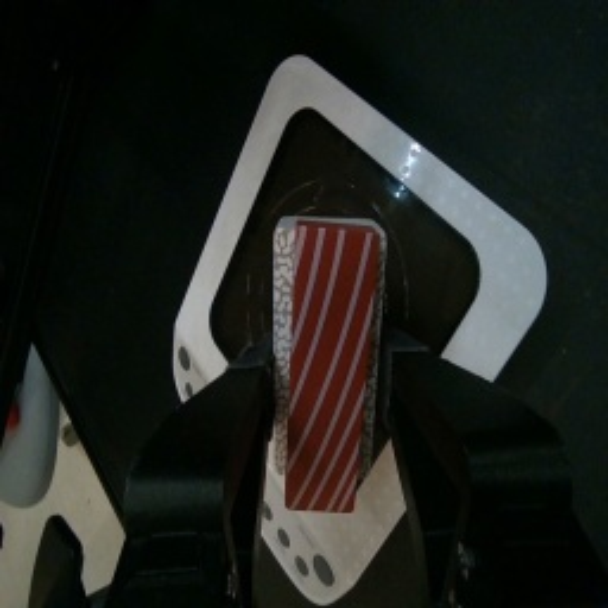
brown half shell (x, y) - Brown half shell not found
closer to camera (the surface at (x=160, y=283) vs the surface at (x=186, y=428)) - The surface at (x=186, y=428)
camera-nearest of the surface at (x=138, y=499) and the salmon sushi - The surface at (x=138, y=499)
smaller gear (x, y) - No smaller gear visible
